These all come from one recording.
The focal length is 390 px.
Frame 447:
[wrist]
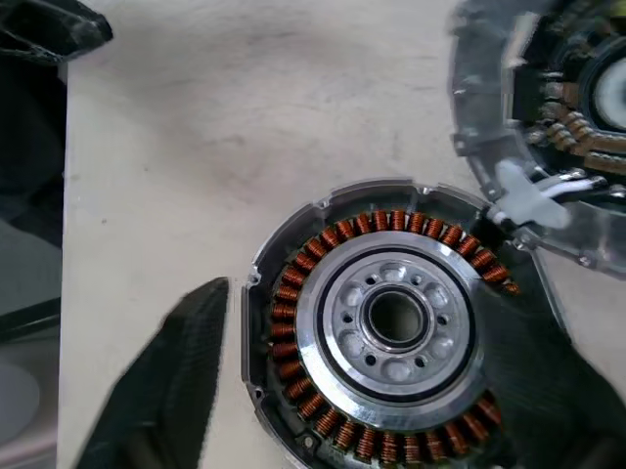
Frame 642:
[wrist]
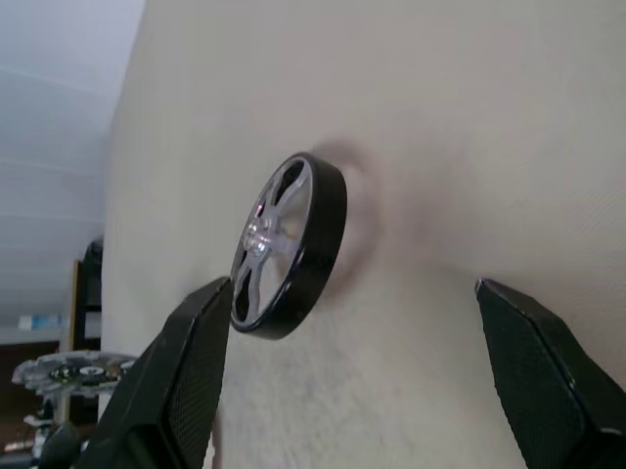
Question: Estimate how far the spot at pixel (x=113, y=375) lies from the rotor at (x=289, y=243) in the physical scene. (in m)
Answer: 0.236 meters

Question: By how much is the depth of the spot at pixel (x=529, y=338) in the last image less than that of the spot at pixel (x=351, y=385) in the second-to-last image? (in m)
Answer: 0.032 meters

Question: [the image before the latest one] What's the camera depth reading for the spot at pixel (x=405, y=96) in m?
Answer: 0.174 meters

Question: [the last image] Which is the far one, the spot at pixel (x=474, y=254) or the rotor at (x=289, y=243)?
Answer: the rotor at (x=289, y=243)

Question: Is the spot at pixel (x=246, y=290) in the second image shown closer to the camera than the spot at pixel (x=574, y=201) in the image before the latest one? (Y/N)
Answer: N

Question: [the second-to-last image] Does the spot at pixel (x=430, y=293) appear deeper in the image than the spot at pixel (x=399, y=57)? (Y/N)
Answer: N

